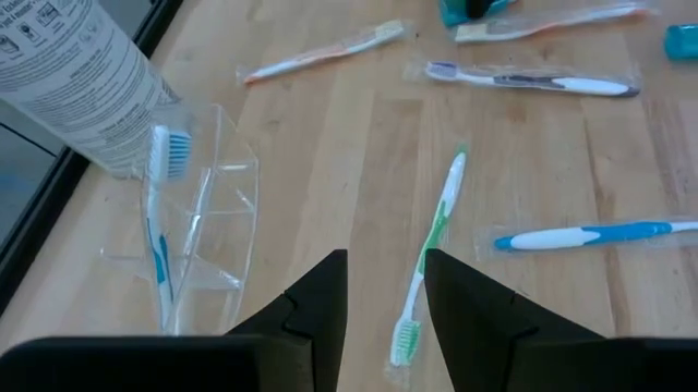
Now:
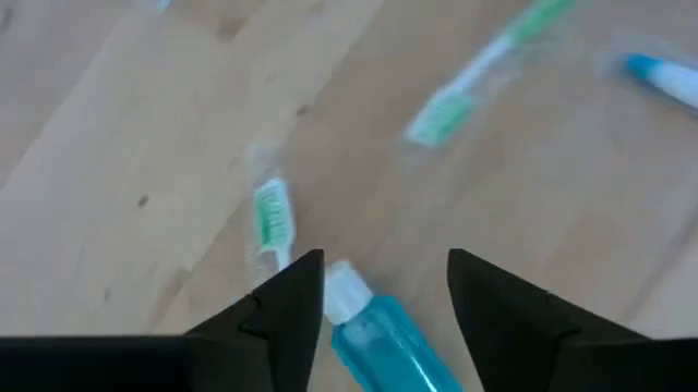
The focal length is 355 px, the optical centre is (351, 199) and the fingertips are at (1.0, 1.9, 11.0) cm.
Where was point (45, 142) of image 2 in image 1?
out of view
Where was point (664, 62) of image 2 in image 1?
[514, 235]
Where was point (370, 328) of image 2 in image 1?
out of view
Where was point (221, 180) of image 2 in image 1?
out of view
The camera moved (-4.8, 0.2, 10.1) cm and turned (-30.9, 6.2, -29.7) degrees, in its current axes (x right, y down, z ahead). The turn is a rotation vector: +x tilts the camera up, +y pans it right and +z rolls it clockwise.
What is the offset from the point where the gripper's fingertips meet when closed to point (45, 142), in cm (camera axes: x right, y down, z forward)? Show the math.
Same point in image 1: out of view, so can't triangulate
Depth by eye ~ 15.8 cm
Right of the camera ~ -13.9 cm
Down from the camera ~ -2.6 cm
Offset = (right, down, depth) - fingertips = (-13.9, -2.6, 15.8) - (1.0, 1.9, 11.0) = (-14.9, -4.5, 4.8) cm
Between the fingers? no
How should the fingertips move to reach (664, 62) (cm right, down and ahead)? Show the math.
Same point in image 1: (514, 235)
Lens distortion: small
Without the rotation = (514, 235) rotated by (30.9, -6.2, 29.7) degrees = (486, 115)
Parallax in x = 486 - 664 = -178 px
Pixels from centre = 486 - 351 = 135 px
Depth = (focal length * move right - pixels from centre * move ahead) / parallax = (355 * (-4.8) - 135 * 10.1) / (-178) = (-1704 - 1363.5) / (-178) = -3067.5 / (-178) = 17.2 cm
Right of the camera ~ 15.4 cm
Down from the camera ~ -6.7 cm
Offset = (right, down, depth) - fingertips = (15.4, -6.7, 17.2) - (1.0, 1.9, 11.0) = (14.4, -8.6, 6.2) cm
Between the fingers? no
